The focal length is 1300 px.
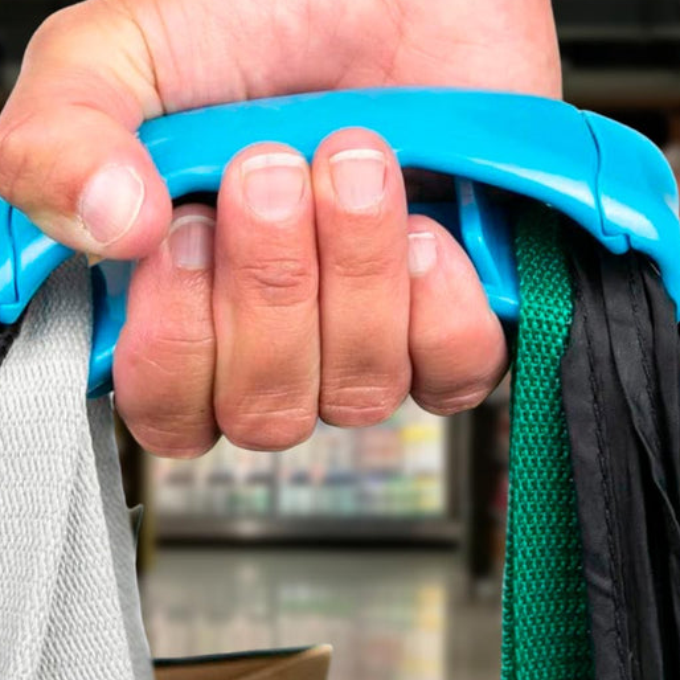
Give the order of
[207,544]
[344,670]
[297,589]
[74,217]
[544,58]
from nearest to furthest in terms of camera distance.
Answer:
[74,217], [544,58], [344,670], [297,589], [207,544]

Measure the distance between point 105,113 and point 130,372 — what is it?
136mm

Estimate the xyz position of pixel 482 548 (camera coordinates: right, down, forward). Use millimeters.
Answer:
(1046, 1536, 9607)

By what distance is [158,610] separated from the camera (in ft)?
27.4

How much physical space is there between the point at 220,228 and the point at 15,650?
0.23 meters

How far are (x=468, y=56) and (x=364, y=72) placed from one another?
0.25ft

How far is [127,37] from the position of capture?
0.79 metres

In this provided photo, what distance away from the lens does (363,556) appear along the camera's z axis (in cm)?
1213

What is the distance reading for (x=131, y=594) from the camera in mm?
801

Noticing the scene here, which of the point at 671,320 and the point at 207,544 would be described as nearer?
the point at 671,320

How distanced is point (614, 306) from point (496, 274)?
7cm

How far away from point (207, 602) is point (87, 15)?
8.22 m

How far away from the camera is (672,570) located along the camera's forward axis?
613mm

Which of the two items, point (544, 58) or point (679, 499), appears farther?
point (544, 58)

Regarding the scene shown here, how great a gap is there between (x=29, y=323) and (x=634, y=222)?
312 millimetres

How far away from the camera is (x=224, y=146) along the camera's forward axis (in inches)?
25.5

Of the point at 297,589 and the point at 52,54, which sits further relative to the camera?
the point at 297,589

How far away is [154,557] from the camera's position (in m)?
11.1

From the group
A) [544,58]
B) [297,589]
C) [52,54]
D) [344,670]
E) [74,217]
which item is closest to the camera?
[74,217]

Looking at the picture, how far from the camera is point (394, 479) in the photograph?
12.8 meters

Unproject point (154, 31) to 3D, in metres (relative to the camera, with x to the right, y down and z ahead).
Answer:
(-0.12, -0.19, 0.81)

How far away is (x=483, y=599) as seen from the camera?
931 centimetres

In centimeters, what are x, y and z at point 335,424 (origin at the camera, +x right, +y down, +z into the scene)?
(0, 5, 72)
